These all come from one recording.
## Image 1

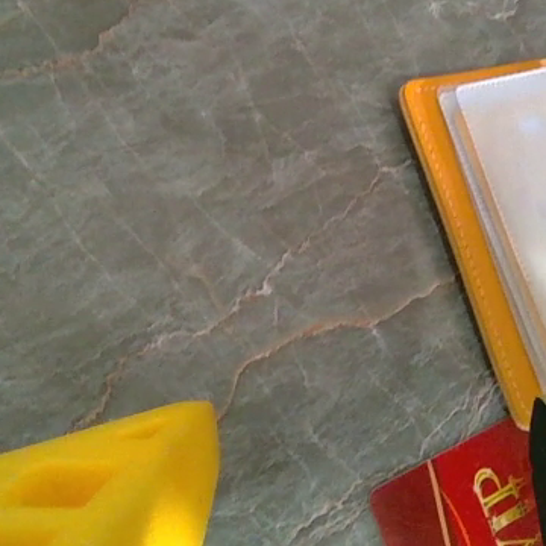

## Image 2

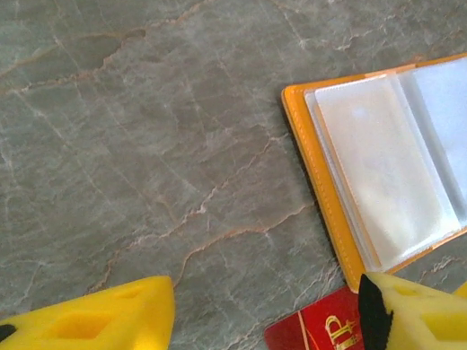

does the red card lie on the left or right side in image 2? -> right
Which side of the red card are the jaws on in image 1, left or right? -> left
